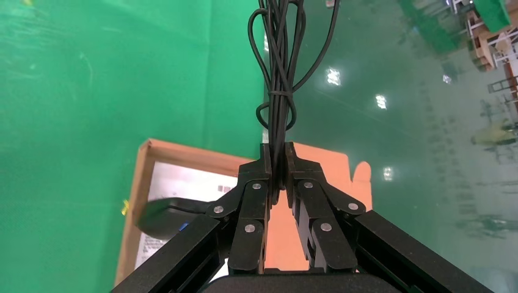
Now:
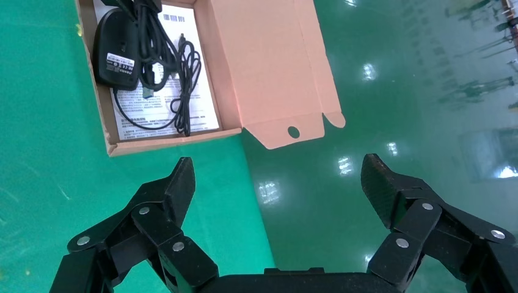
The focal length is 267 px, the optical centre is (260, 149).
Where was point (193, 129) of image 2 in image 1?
out of view
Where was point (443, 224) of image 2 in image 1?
on the gripper
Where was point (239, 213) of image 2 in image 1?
out of view
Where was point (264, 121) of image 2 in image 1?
out of view
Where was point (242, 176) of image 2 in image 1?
out of view
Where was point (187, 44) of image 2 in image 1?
hidden
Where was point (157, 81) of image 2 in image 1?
hidden
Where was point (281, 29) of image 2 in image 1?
hidden
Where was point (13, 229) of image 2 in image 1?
out of view
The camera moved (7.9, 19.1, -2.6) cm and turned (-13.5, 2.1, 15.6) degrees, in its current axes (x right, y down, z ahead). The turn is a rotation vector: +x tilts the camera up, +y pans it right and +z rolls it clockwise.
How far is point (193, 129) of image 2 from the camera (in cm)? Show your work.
Match in image 1: out of view, so can't triangulate
Depth by eye: about 41.7 cm
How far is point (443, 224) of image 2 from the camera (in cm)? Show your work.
Match in image 1: it moves with the camera, so can't triangulate
Depth by eye: about 9.8 cm
